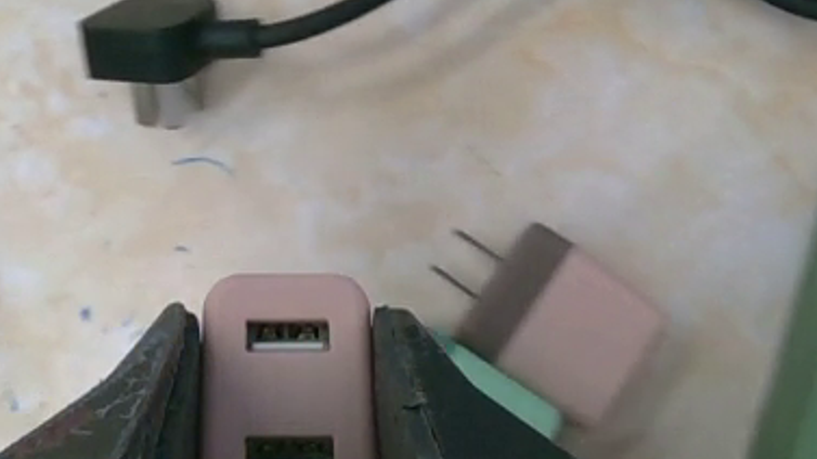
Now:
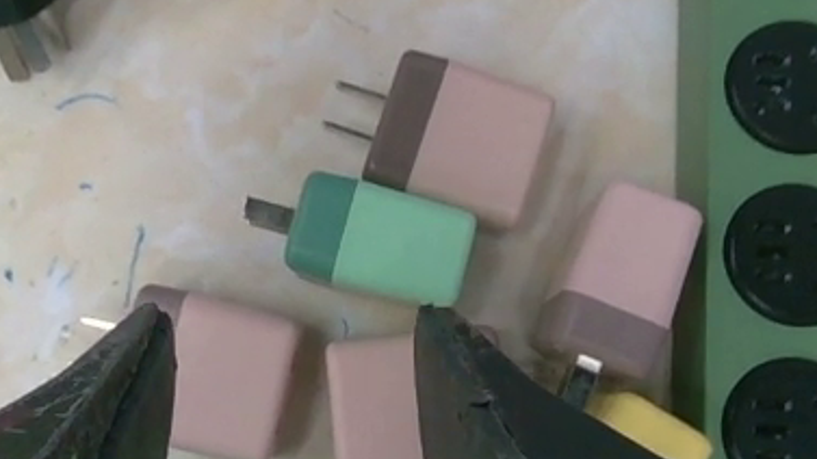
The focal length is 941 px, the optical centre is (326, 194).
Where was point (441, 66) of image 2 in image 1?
[563, 248]
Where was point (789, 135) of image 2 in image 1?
out of view
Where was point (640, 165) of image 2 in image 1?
[732, 383]
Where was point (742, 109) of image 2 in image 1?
out of view
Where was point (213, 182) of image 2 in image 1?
hidden
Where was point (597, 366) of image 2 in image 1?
out of view
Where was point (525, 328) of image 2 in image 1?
out of view
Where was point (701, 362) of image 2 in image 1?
out of view
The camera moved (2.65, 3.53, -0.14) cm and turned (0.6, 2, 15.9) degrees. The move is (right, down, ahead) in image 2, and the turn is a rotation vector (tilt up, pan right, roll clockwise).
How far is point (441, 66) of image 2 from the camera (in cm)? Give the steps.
Same point in image 1: (563, 248)
Lens distortion: small
Corrected for the turn = (563, 248) rotated by (-0.6, -2, -15.9) degrees = (536, 195)
Shift in y = 195 - 66 = 129 px
Pixels from centre = 195 - 194 = 1 px
Depth = (focal length * move down - pixels from centre * move ahead) / shift = (941 * 3.53 - 1 * (-0.14)) / 129 = (3321.73 - (-0.14)) / 129 = 3321.87 / 129 = 25.8 cm
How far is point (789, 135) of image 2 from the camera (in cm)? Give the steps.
Same point in image 1: out of view, so can't triangulate
Depth by eye ≈ 24.4 cm
